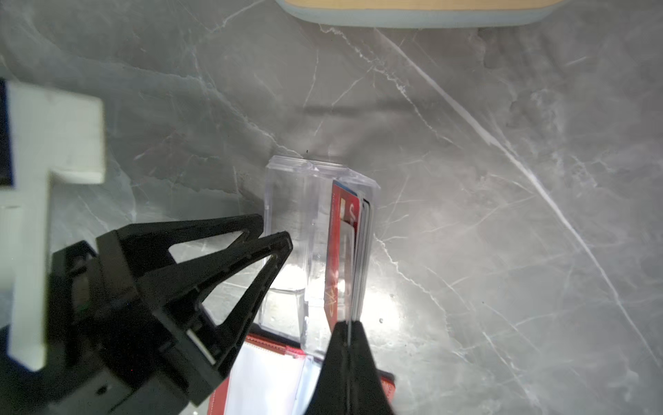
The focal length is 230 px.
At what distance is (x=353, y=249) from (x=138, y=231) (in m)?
0.117

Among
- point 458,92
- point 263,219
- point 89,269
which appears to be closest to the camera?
point 89,269

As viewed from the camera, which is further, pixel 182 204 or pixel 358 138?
pixel 182 204

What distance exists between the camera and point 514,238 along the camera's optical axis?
175 millimetres

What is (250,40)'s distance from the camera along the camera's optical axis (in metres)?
0.169

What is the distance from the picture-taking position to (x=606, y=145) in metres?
0.159

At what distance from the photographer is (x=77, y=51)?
0.599ft

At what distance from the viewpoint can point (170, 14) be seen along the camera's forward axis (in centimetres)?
17.1

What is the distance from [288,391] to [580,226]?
0.273 metres

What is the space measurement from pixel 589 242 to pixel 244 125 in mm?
269

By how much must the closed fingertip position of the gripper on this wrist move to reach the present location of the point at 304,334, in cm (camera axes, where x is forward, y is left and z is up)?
(11.2, 3.6, -6.0)

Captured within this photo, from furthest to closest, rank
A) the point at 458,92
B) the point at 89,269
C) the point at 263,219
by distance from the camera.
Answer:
the point at 263,219 → the point at 458,92 → the point at 89,269

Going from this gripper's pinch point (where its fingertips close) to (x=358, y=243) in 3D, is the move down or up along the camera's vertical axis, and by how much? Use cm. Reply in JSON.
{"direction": "up", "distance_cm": 3.2}

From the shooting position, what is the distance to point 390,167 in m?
0.175

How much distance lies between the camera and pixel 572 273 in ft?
0.575

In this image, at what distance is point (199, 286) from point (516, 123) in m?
0.214

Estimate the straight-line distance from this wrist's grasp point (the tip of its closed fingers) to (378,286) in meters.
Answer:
0.103

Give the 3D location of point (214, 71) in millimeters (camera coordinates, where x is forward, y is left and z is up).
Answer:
(175, 99, 91)

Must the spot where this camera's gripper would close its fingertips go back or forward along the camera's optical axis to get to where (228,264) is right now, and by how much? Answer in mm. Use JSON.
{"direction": "forward", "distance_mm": 30}

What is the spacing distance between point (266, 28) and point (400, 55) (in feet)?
0.318

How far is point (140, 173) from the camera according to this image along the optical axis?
0.195 m

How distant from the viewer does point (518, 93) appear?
158 millimetres

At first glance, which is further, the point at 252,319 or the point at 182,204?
the point at 182,204

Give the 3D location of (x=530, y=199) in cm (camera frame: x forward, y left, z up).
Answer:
(16.9, -13.4, 0.1)

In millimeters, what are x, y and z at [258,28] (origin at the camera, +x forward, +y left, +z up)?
(167, 63, 116)

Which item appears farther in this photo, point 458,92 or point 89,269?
point 458,92

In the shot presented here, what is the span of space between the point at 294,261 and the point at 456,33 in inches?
7.67
